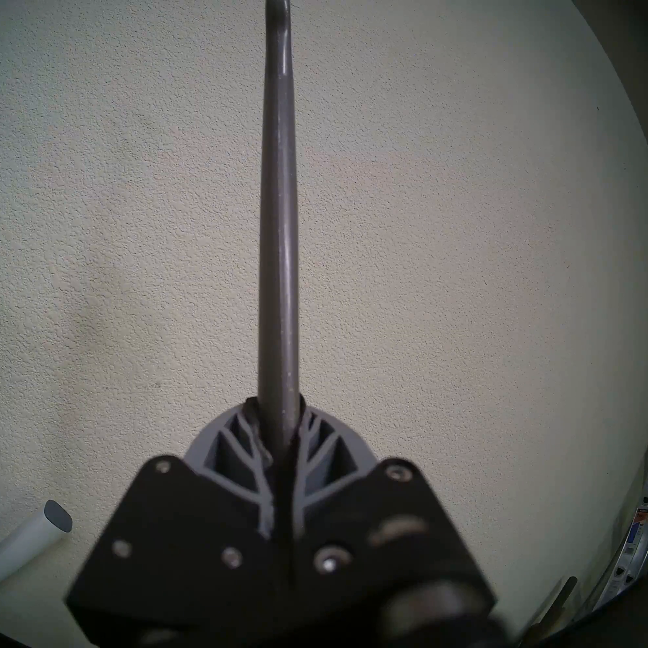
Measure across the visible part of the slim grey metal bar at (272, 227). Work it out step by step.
Real span: about 1.4 cm
Opposite edges: (259, 227), (298, 227)
Apparent span = 298 - 259 = 39 px
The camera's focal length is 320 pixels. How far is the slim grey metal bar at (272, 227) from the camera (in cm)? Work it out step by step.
Distance = focal length * real span / apparent span = 320 * 1.4 / 39 = 11.5 cm
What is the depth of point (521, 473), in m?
0.457
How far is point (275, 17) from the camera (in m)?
0.121
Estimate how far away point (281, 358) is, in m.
0.106
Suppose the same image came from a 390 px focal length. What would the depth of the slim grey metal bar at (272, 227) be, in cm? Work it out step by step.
Distance = focal length * real span / apparent span = 390 * 1.4 / 39 = 14.0 cm
